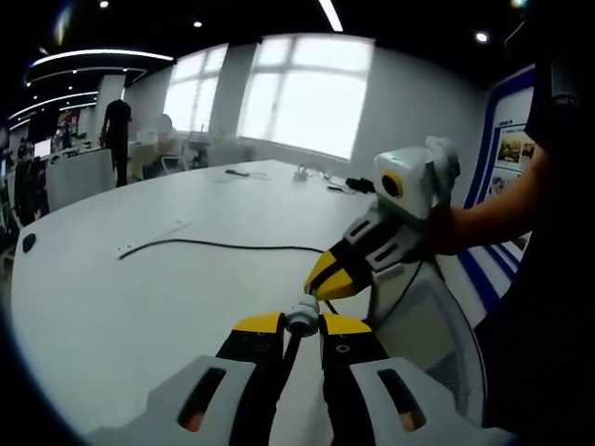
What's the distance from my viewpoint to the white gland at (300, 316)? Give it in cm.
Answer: Somewhere near 10.4 cm.
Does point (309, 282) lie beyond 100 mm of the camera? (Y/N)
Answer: Y
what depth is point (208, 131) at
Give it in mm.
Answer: It's about 3167 mm away.
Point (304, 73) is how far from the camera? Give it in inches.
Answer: Its depth is about 86.5 in.
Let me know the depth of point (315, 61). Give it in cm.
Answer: About 206.8 cm.
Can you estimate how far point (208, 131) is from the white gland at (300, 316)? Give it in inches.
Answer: 154.2 in
